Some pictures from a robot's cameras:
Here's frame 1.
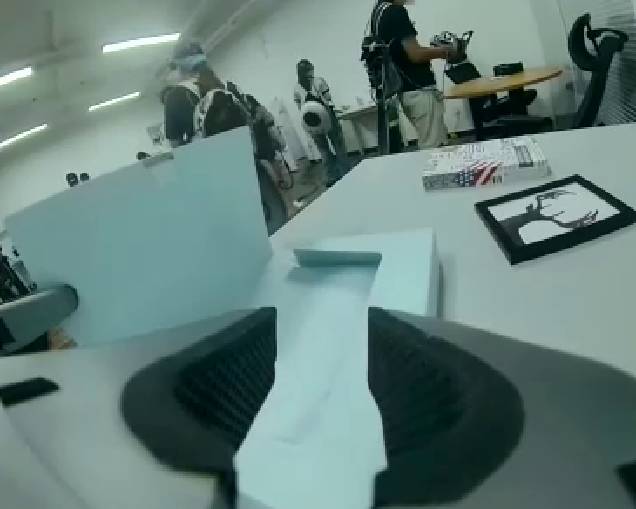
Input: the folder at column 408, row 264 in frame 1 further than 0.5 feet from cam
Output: yes
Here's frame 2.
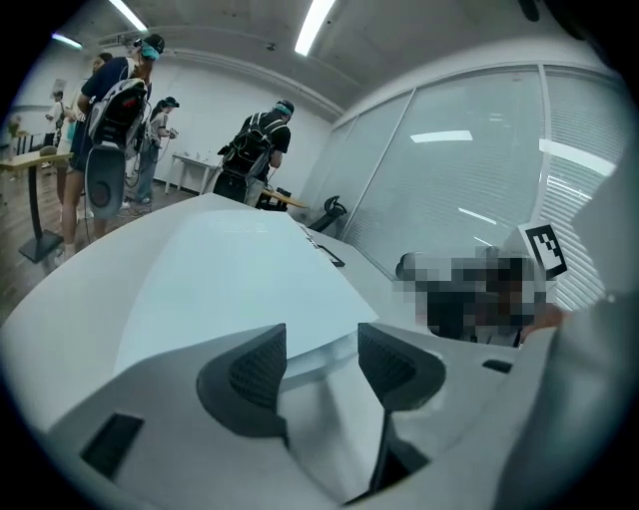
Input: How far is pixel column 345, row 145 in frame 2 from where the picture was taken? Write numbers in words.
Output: six feet
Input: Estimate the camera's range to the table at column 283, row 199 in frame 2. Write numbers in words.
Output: seven feet
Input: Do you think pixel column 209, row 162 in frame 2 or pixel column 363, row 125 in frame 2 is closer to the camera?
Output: pixel column 363, row 125 in frame 2
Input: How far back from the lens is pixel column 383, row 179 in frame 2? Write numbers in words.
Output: three feet
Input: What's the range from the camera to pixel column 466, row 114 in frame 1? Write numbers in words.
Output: nine feet
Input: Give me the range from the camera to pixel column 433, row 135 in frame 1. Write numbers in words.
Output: five feet
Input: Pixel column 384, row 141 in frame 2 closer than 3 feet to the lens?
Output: no
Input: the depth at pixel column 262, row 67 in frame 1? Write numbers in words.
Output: twelve feet
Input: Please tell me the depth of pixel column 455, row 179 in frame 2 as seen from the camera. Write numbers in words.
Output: two feet
